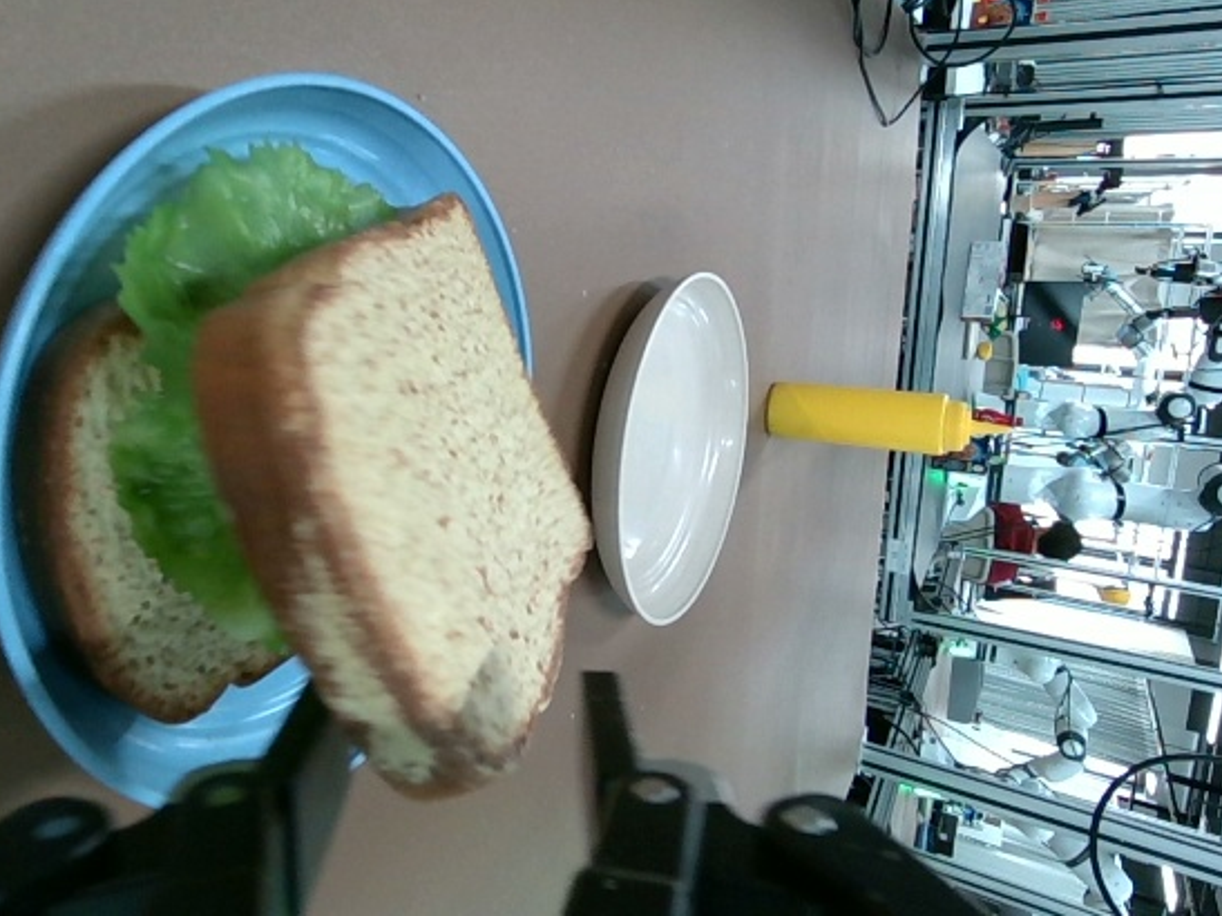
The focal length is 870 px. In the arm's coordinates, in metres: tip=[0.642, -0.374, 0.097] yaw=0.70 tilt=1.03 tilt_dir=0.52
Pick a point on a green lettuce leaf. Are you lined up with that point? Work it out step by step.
Green lettuce leaf: at (211, 258)
Where the gripper would land if lowered straight down: (169, 609)
Gap right in the picture ≈ 0.012 m
Gap up in the picture ≈ 0.083 m
Picture right, in the arm's axes = (cos(yaw), sin(yaw)) = (cos(0.70), sin(0.70)) = (0.765, 0.644)
Picture up, in the arm's axes = (-sin(yaw), cos(yaw)) = (-0.644, 0.765)
Move = gap right × picture right + gap up × picture up = 0.012 × (0.765, 0.644) + 0.083 × (-0.644, 0.765) = (-0.044, 0.071) m
Target = tip + move = (0.642, -0.374) + (-0.044, 0.071) = (0.598, -0.303) m
Length of the move = √((-0.044)² + 0.071²) = 0.084 m
Lined up (within 0.02 m)? 0.084 ≥ 0.02, so no
